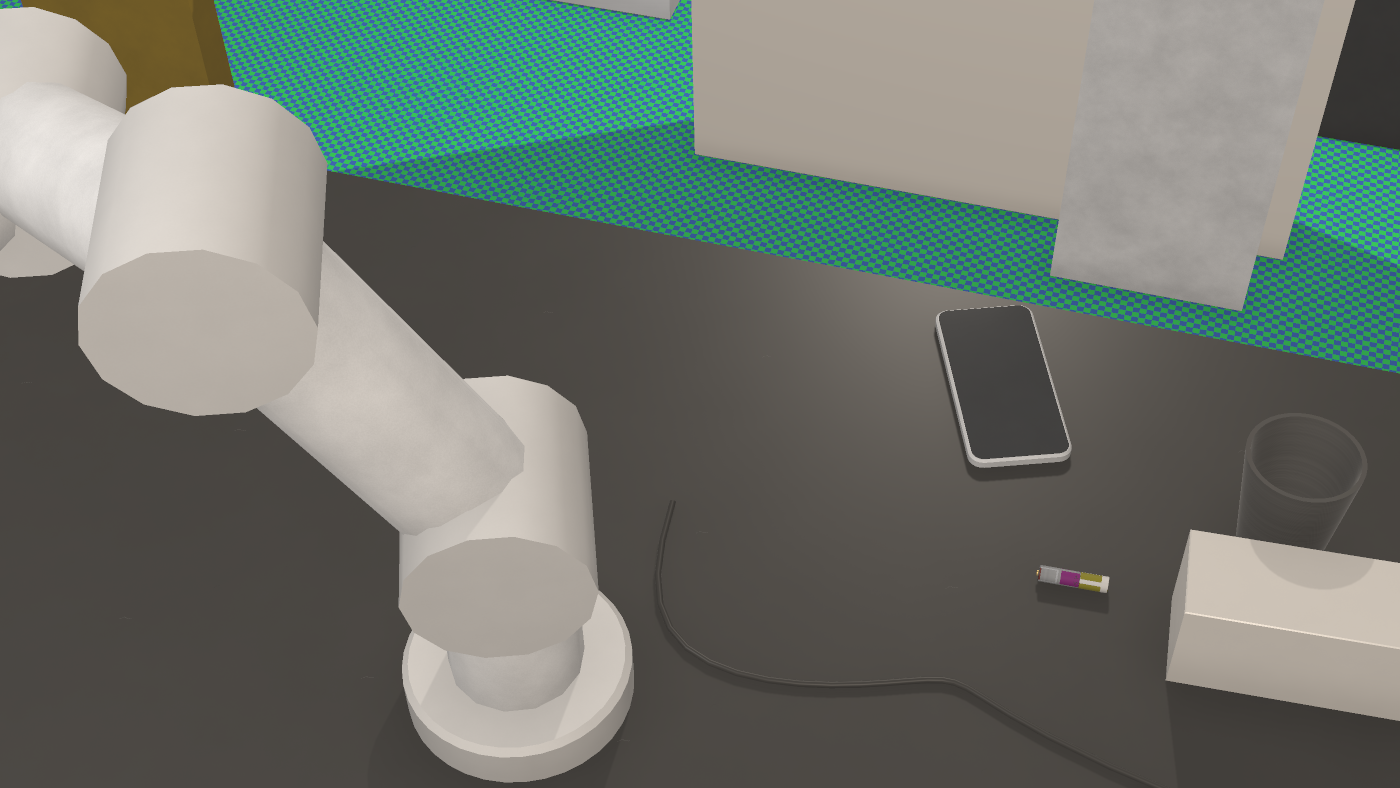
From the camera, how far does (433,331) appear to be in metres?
1.39

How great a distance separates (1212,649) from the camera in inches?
45.17

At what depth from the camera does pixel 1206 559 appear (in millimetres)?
1154

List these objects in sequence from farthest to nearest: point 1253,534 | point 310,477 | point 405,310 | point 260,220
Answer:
point 405,310, point 310,477, point 1253,534, point 260,220

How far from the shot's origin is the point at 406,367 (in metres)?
0.95

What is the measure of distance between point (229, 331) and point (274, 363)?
0.090ft

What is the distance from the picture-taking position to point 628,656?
3.800 feet

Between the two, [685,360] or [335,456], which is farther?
[685,360]

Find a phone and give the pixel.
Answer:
(1002,387)

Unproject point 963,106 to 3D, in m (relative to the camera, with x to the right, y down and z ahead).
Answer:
(0.359, -0.392, 2.634)

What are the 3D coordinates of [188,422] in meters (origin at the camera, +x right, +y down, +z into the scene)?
(-0.354, 0.020, 1.338)

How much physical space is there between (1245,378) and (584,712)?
1.763 feet

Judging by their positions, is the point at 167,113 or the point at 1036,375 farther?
the point at 1036,375

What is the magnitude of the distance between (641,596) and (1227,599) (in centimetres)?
36.0

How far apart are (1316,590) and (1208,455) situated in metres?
0.18

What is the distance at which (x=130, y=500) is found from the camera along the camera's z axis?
1.29m

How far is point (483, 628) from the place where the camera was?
1041mm

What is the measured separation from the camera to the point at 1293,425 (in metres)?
1.20
